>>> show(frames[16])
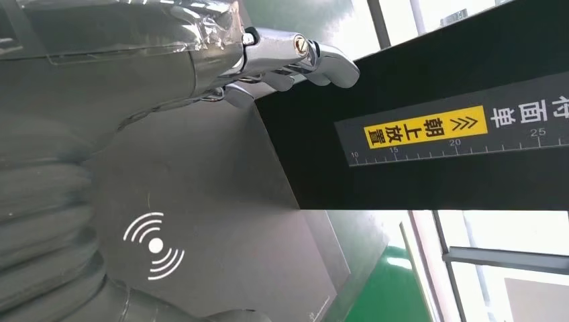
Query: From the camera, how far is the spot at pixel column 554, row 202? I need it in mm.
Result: approx. 191 millimetres
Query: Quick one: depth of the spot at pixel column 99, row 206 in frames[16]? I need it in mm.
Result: approx. 204 millimetres
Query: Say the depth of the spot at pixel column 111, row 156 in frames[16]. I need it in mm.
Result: approx. 214 millimetres
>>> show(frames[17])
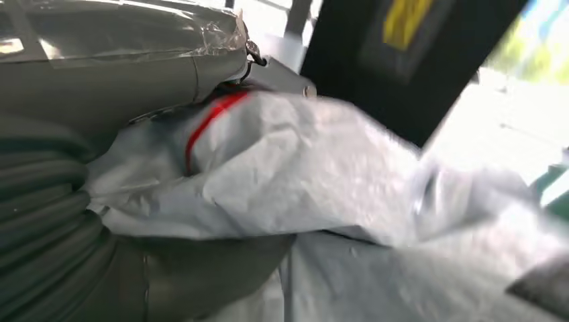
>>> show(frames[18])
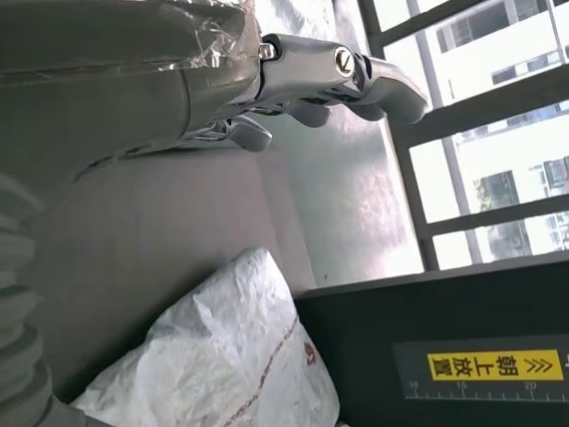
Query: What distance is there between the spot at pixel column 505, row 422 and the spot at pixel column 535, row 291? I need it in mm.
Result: approx. 101 millimetres
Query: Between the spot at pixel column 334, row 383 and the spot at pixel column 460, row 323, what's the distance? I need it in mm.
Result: approx. 135 millimetres
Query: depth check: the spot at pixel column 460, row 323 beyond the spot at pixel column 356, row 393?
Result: no
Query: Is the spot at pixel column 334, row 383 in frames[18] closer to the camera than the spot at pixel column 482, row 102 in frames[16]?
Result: no
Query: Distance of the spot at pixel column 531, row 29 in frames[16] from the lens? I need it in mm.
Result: approx. 162 millimetres
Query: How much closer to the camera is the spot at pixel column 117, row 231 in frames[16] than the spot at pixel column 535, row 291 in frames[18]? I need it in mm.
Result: 54 millimetres
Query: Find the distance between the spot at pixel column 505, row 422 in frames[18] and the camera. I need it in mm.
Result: approx. 289 millimetres
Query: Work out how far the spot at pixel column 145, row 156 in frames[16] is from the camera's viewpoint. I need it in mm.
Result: approx. 234 millimetres
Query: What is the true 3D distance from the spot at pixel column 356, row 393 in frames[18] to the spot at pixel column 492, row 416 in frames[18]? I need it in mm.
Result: approx. 113 millimetres
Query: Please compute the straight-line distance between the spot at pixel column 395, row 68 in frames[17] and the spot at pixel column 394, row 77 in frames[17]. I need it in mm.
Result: approx. 9 millimetres
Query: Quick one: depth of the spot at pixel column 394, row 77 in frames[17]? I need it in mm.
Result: approx. 258 millimetres
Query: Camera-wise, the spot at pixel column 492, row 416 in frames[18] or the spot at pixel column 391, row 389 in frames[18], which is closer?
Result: the spot at pixel column 492, row 416 in frames[18]
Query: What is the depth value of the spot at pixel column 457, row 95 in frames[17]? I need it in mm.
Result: approx. 252 millimetres
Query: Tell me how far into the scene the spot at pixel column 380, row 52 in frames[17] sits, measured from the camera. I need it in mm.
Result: approx. 247 millimetres
